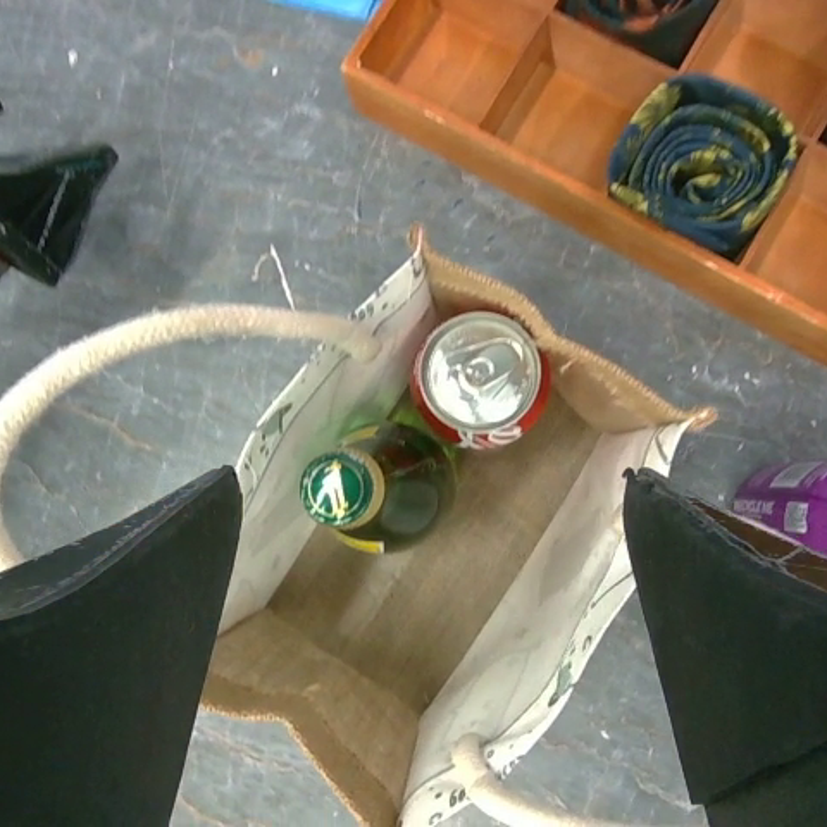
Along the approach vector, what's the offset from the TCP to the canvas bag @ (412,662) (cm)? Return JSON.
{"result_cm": 5.4}
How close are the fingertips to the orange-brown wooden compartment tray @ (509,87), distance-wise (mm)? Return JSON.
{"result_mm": 329}
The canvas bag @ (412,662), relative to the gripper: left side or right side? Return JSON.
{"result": "left"}
